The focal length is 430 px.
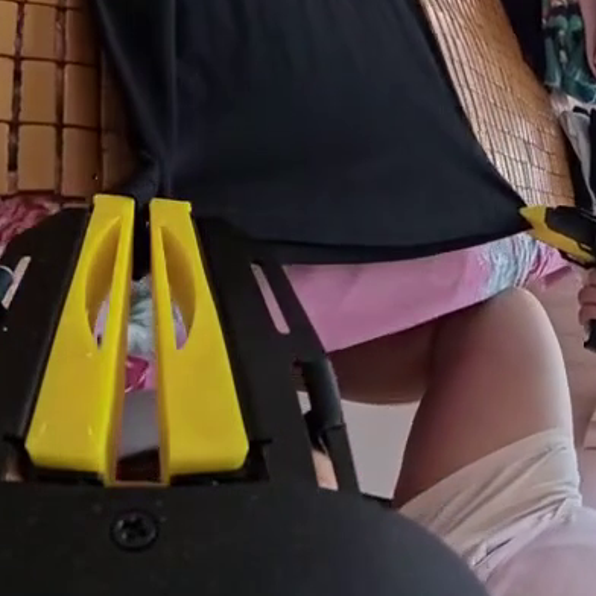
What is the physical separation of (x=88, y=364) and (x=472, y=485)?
1.378ft

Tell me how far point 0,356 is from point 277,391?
5.0cm

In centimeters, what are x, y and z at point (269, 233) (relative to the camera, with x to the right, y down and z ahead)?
(-1.7, -3.9, 26.2)

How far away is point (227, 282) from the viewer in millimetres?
94

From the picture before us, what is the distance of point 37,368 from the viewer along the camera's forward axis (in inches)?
2.60

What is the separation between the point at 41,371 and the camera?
0.066 m

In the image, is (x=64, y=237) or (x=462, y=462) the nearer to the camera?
(x=64, y=237)

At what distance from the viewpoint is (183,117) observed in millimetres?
223

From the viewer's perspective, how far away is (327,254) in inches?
11.48

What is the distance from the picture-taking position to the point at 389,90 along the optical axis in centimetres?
35.2

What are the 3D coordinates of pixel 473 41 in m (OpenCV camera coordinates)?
(0.278, -0.337, 0.537)

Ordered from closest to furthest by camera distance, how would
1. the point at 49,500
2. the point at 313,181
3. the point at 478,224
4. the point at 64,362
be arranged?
the point at 49,500 < the point at 64,362 < the point at 313,181 < the point at 478,224

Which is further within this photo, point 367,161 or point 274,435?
point 367,161

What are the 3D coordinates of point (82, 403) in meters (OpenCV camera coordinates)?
(-0.035, 0.019, 0.066)

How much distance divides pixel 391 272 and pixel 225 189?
0.545 feet

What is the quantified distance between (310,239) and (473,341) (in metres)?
0.321

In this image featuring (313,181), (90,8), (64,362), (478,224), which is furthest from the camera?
(478,224)

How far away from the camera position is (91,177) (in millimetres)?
182

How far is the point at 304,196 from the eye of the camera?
0.281 m

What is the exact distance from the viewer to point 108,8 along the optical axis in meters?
0.177

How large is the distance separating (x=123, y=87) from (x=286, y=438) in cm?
18.5

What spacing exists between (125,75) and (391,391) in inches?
20.98

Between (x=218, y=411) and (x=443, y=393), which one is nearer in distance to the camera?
(x=218, y=411)
